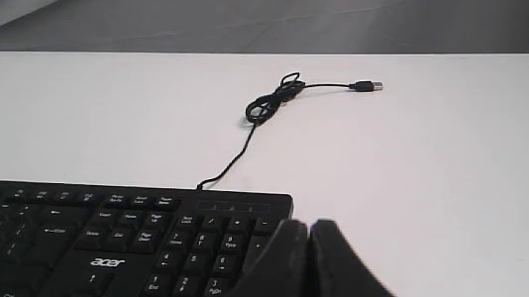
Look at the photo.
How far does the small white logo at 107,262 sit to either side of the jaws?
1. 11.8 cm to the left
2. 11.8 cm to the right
1. 11.8 cm to the left
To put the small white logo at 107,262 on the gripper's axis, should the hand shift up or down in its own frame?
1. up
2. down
2. down
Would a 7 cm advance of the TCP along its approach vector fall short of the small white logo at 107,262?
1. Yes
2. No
1. Yes
